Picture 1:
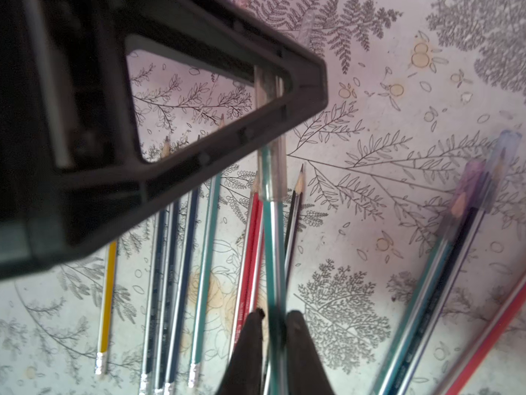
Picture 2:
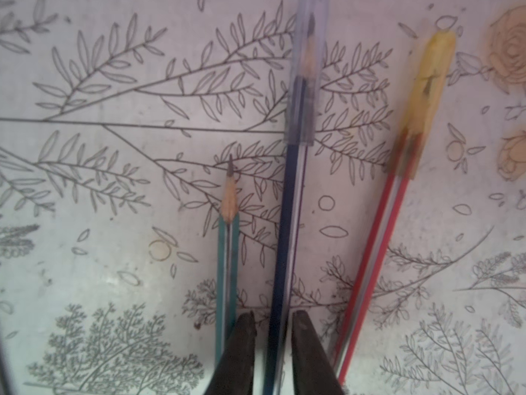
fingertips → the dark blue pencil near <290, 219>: 4.1cm.
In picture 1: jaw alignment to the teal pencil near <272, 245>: Left: 0.0cm, up: 2.9cm.
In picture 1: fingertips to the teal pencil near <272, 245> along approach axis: 1.1cm.
